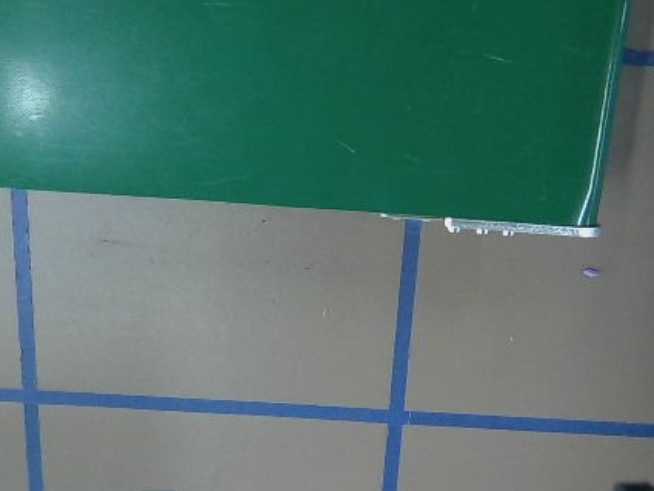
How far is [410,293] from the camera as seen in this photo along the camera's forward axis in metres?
0.451

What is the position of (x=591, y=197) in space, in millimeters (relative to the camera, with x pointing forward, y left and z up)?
(358, -134, 24)

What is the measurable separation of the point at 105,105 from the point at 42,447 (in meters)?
0.261

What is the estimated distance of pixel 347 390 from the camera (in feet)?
1.545

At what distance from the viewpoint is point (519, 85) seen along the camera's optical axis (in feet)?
1.139

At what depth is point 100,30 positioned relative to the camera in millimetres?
348

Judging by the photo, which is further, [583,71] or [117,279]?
[117,279]

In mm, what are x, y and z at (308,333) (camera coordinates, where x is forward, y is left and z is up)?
(461, 12, -57)

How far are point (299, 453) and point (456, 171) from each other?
235 mm

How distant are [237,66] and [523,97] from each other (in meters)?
0.142

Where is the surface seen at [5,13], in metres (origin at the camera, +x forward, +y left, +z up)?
(0.348, 0.157, 0.113)

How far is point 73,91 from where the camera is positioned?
0.356 meters

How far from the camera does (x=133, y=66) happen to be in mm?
352

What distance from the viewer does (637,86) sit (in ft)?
1.348

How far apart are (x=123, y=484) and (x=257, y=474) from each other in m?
0.094

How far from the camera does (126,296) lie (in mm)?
458

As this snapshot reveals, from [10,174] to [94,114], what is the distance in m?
0.055

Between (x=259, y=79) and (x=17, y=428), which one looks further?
(x=17, y=428)

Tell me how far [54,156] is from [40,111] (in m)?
0.023

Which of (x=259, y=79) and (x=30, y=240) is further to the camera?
(x=30, y=240)

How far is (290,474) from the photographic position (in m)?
0.490
